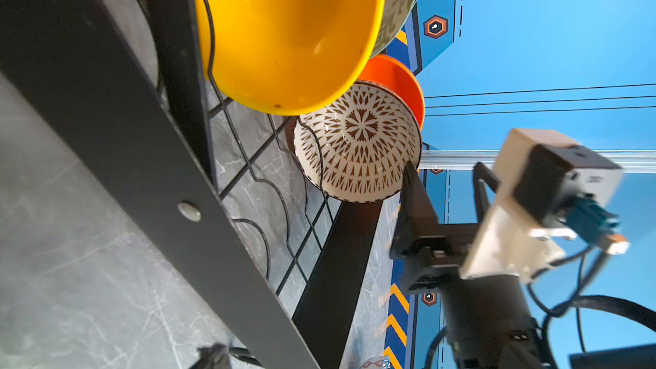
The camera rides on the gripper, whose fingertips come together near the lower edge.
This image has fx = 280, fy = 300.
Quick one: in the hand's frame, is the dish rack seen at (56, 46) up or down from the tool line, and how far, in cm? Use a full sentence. The gripper's vertical error to the dish rack seen at (56, 46), expressed in its own frame, is 8.9 centimeters up.
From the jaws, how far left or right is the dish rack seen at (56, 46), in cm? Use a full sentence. Laterally, the dish rack seen at (56, 46) lies away from the gripper tips by 7.7 centimeters to the left.
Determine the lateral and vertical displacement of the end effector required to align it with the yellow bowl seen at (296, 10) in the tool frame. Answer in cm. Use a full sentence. The in-plane displacement from the gripper axis to the yellow bowl seen at (296, 10) amounts to 3.5 centimeters to the left and 10.6 centimeters up.
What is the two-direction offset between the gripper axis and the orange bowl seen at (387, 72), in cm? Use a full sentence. To line the gripper up with the orange bowl seen at (387, 72) in its own frame, it should move 2.4 centimeters to the right and 7.0 centimeters up.
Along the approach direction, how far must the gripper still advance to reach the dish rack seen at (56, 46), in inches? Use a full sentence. The along-axis distance from the fingertips to the dish rack seen at (56, 46) works out to 0.7 inches.
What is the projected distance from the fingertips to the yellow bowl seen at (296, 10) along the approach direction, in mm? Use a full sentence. Depth-wise, along the approach, the yellow bowl seen at (296, 10) lies in front of the fingers by 109 millimeters.
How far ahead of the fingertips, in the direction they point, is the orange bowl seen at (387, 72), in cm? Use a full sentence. The remaining forward travel before the fingers are even with the orange bowl seen at (387, 72) is 24.8 centimeters.
